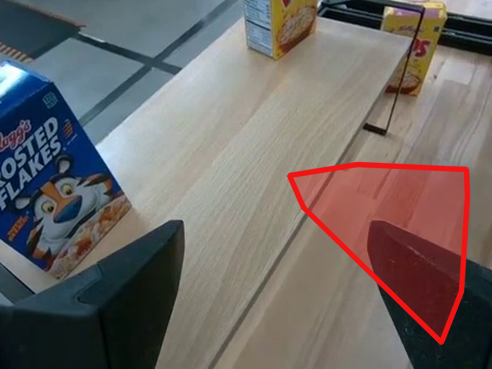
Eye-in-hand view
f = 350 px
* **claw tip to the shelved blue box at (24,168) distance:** 15.2 centimetres
